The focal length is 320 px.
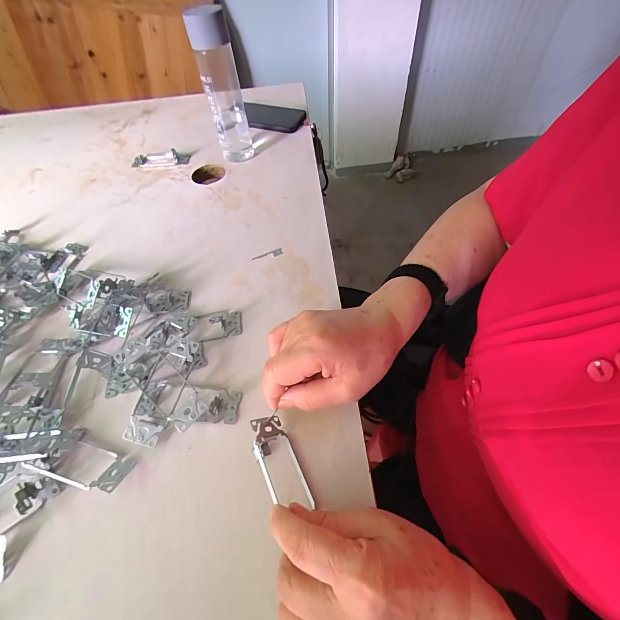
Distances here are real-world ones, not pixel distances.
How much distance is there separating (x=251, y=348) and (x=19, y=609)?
0.27 m

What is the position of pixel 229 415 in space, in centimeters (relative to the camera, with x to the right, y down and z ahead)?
(-8.0, 10.5, 31.3)

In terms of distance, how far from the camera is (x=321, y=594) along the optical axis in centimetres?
19.3

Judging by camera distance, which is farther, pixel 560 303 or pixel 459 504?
pixel 459 504

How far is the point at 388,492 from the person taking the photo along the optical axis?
16.11 inches

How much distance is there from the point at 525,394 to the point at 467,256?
0.547 feet

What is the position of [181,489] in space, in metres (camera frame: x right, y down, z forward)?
(-0.115, 0.160, 0.282)

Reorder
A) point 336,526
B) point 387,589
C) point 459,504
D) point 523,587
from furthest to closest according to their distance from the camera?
point 459,504 → point 523,587 → point 336,526 → point 387,589

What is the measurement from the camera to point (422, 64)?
1283 millimetres

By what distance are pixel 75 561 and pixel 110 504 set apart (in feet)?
0.14

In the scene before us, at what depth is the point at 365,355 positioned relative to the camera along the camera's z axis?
10.34 inches

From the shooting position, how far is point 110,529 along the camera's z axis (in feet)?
0.88

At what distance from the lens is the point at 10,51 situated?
1.04m

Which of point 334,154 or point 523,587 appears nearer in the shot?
point 523,587

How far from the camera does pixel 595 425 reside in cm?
17.1

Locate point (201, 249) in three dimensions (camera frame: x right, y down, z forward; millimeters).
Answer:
(-154, -86, 452)

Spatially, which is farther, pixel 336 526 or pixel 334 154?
pixel 334 154

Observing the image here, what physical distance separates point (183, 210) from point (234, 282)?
0.606 feet

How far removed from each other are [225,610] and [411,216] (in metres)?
1.53

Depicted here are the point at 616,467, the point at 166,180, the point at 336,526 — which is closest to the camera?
the point at 616,467

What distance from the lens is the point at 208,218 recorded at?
489 mm

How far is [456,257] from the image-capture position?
32.7cm

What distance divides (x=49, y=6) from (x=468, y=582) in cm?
167.7
